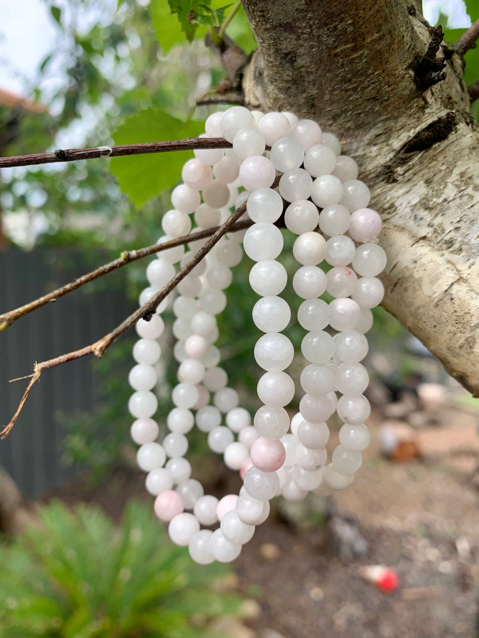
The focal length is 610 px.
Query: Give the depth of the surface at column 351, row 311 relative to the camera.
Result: Maybe 13.0 cm.
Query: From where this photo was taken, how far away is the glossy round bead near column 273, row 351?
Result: 12.3 cm.
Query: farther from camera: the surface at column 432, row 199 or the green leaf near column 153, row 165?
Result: The farther one is the green leaf near column 153, row 165.
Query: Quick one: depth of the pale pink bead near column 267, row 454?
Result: Maybe 12.5 cm.
